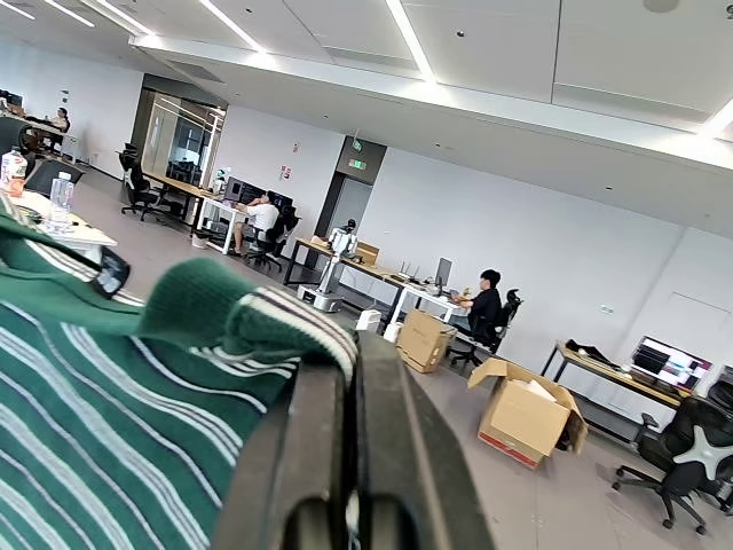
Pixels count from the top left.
> From this vantage point, how far off is the point at <337, 350>, in cm?
about 7.3 cm
> Relative to the camera, is the point at <420, 434> farther off than the point at <656, 26>? Yes or no?
no
> Where along the depth axis is the point at <646, 53>, counting from the camera, in cm?
about 199.0 cm
